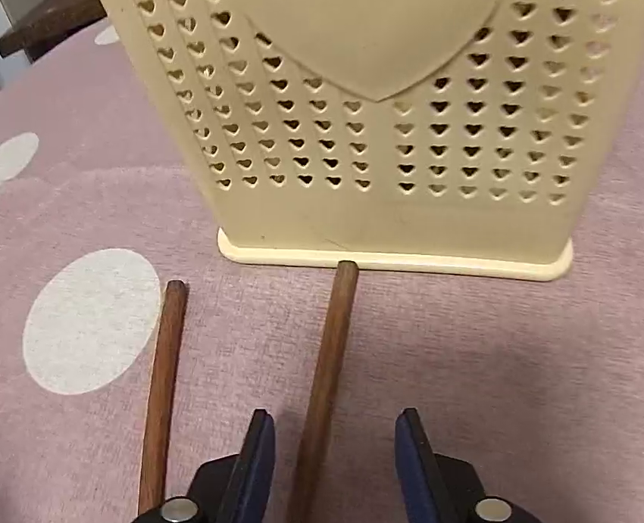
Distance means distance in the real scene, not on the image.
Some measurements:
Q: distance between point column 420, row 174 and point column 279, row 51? Measured point to point, point column 420, row 174 and point column 279, row 51 are 5.2 cm apart.
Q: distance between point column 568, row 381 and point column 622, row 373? Measured point to point, point column 568, row 381 and point column 622, row 373 are 2.0 cm apart.
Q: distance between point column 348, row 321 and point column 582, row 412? Measured point to point, point column 348, row 321 and point column 582, row 412 are 8.1 cm apart.
